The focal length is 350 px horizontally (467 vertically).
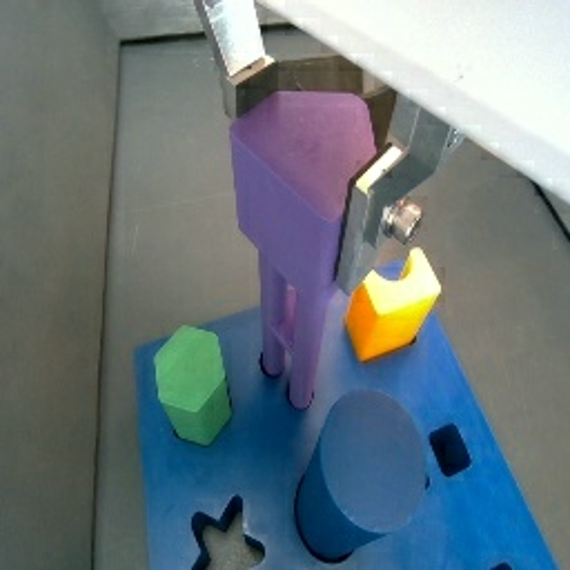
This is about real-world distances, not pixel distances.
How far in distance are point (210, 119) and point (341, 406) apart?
38.2 centimetres

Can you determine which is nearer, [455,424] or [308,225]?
[308,225]

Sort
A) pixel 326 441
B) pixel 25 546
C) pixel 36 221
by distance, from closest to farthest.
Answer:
pixel 326 441 < pixel 25 546 < pixel 36 221

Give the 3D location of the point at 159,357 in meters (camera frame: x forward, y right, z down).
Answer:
(0.198, -0.068, 0.030)

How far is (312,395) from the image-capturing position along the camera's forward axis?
0.783 ft

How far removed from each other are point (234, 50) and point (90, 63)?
0.392 meters

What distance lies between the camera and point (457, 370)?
0.258m

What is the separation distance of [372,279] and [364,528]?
13.0 centimetres

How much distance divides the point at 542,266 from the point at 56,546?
0.472 metres

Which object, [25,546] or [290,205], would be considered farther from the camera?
[25,546]

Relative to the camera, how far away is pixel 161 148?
1.380ft

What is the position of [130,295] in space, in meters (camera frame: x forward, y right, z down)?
(0.332, -0.141, 0.005)

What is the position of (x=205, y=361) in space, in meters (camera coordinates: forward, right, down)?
(0.199, -0.041, 0.032)

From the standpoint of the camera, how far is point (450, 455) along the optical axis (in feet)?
0.817

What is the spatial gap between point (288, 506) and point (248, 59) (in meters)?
0.188

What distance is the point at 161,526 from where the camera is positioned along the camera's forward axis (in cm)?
20.7

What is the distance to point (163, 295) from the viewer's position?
1.094 feet

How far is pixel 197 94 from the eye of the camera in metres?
0.467

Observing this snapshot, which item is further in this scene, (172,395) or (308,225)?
(172,395)

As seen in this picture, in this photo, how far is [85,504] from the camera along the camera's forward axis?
0.803ft

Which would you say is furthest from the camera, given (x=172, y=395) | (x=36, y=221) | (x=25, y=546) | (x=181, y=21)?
(x=181, y=21)

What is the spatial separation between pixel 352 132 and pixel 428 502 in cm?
18.0

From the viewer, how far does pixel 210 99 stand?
0.465 m
